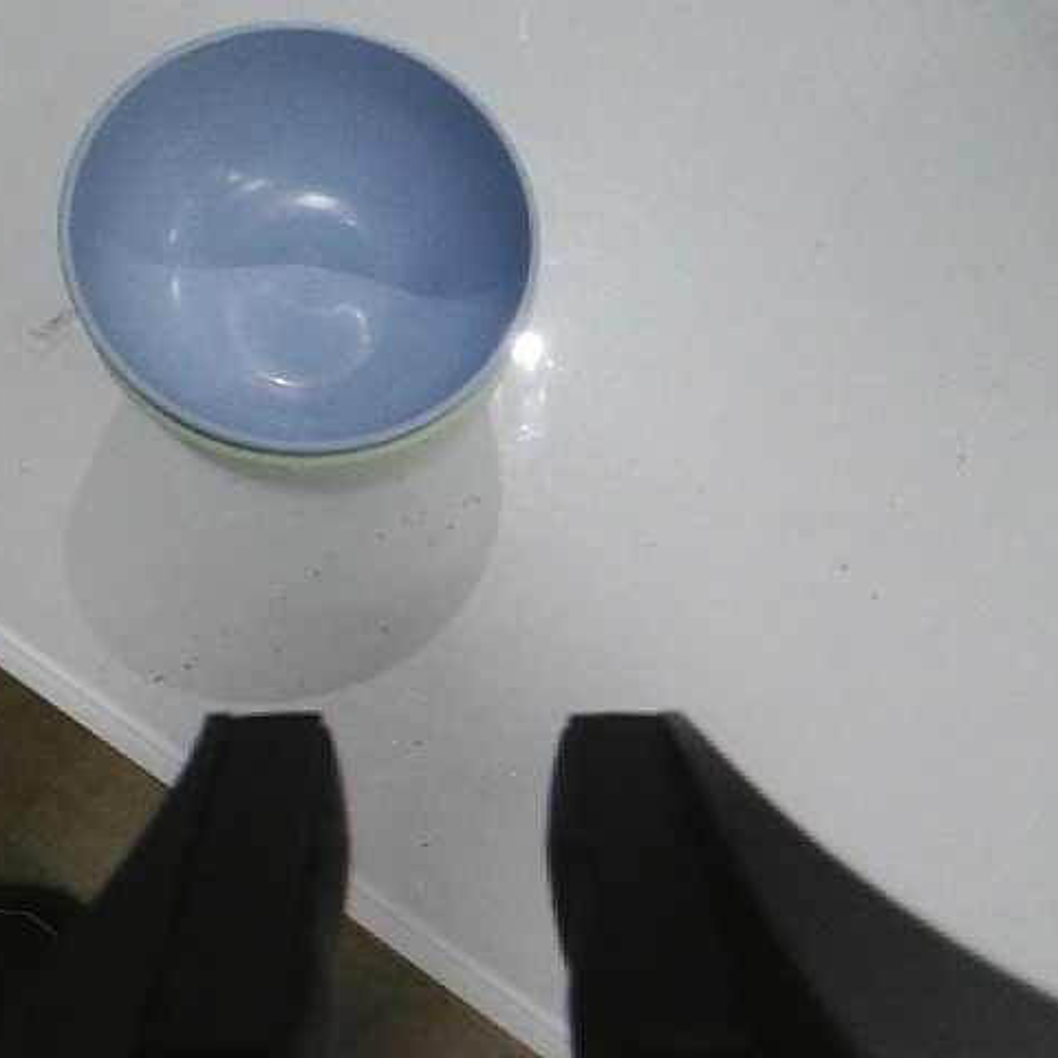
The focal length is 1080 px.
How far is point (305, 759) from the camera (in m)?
0.103
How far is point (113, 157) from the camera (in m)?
0.319
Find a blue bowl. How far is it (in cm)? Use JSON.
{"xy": [298, 241], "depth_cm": 37.0}
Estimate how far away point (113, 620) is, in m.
0.339
